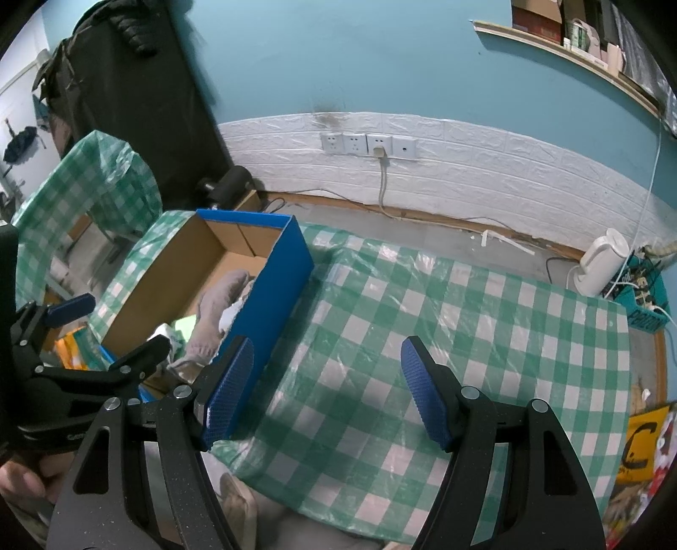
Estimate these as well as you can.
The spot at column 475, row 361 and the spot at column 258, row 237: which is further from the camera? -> the spot at column 258, row 237
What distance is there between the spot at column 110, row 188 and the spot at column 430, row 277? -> approximately 81cm
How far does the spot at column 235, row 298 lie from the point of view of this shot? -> approximately 37cm
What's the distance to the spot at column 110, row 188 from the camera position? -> approximately 51cm
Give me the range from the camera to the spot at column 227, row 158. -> approximately 108cm
